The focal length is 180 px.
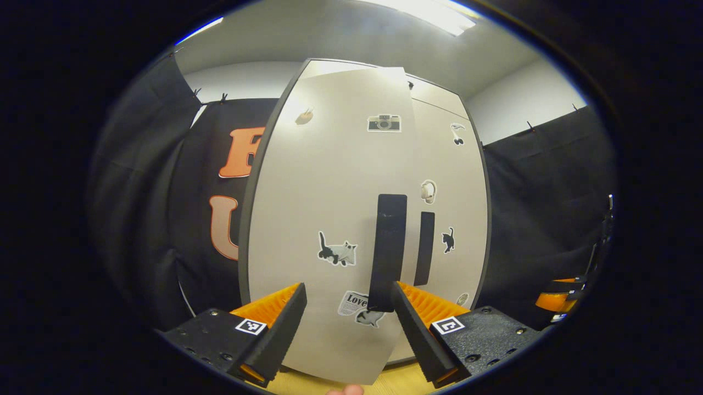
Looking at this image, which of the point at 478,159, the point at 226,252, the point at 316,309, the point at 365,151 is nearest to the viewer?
the point at 316,309

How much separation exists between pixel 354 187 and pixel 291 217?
0.099 metres

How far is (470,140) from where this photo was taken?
33.2cm

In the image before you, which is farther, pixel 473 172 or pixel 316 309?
pixel 473 172

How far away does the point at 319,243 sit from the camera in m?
0.225

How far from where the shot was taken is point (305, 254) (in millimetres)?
220

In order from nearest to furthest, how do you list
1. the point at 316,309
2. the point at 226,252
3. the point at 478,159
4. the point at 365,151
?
the point at 316,309 < the point at 365,151 < the point at 478,159 < the point at 226,252

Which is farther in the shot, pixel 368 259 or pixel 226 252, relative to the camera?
pixel 226 252

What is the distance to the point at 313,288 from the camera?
0.688ft

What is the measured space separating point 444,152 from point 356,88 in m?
0.236

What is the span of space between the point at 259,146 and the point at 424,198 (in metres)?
0.283

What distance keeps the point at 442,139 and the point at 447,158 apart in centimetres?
5.1

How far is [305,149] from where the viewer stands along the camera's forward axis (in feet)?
0.827

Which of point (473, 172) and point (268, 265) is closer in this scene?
point (268, 265)

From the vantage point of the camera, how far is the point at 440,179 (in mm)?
287

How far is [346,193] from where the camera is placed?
0.244 m

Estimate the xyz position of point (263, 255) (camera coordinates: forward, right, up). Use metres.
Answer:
(0.211, -0.120, -0.088)

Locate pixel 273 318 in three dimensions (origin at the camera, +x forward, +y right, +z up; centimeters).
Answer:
(8.0, -4.9, -8.6)

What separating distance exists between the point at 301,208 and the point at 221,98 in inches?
40.45

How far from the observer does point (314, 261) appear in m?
0.219

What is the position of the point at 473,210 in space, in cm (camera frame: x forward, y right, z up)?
(29.1, 25.0, -2.3)

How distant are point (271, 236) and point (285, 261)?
0.043 meters

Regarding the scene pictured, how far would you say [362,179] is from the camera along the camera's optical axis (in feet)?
0.821
